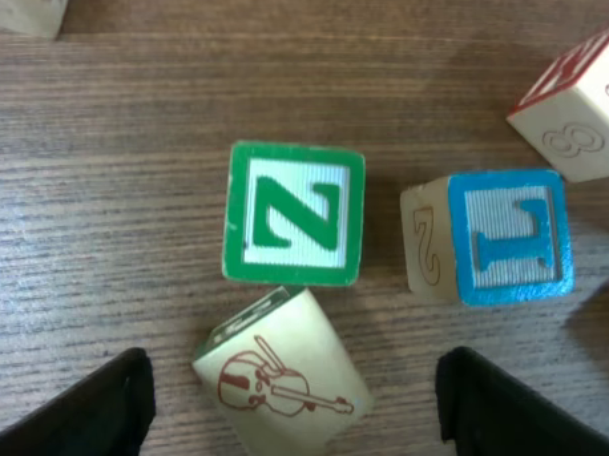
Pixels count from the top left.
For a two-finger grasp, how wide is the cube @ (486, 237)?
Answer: In reality, the cube @ (486, 237) is 41 millimeters wide.
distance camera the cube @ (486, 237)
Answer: Relative to the camera, the cube @ (486, 237) sits at a depth of 100 millimeters.
